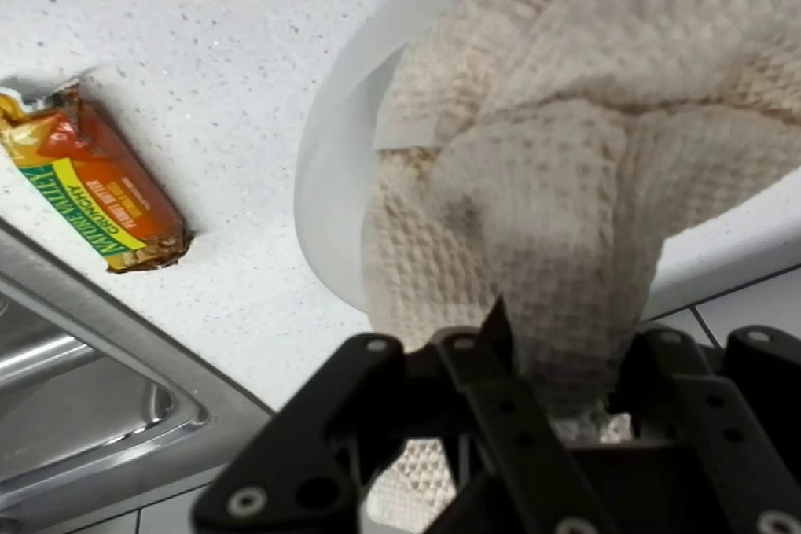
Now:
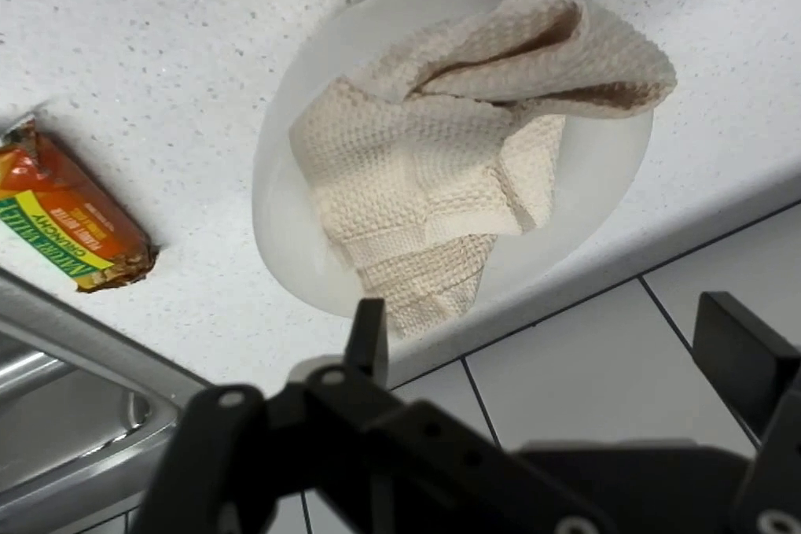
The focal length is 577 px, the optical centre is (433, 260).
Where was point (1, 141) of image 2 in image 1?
[42, 104]
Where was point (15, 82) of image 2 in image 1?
[62, 44]
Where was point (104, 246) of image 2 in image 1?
[138, 225]
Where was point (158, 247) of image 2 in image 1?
[193, 232]
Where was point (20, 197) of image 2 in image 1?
[56, 164]
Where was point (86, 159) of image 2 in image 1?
[128, 132]
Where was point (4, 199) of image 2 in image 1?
[40, 165]
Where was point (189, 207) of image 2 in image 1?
[229, 192]
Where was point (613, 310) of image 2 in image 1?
hidden
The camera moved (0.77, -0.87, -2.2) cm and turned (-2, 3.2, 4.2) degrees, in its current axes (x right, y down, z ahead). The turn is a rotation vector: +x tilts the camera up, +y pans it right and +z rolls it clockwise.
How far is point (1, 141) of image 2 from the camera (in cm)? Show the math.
Same point in image 1: (42, 104)
Lens distortion: small
Without the rotation = (42, 104) rotated by (2, -3.2, -4.2) degrees = (-23, 107)
Disparity in y = 107 - 141 = -34 px
Pixels from centre = 107 - 260 = -153 px
Depth = (focal length · move down - pixels from centre · move ahead) / disparity = (577 · (-0.87) - (-153) · (-2.2)) / (-34) = (-501.99 - 336.6) / (-34) = -838.59 / (-34) = 24.7 cm
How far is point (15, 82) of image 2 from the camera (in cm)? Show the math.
Same point in image 1: (62, 44)
Lens distortion: small
Without the rotation = (62, 44) rotated by (2, -3.2, -4.2) degrees = (-7, 42)
Disparity in y = 42 - 82 = -40 px
Pixels from centre = 42 - 260 = -218 px
Depth = (focal length · move down - pixels from centre · move ahead) / disparity = (577 · (-0.87) - (-218) · (-2.2)) / (-40) = (-501.99 - 479.6) / (-40) = -981.59 / (-40) = 24.5 cm
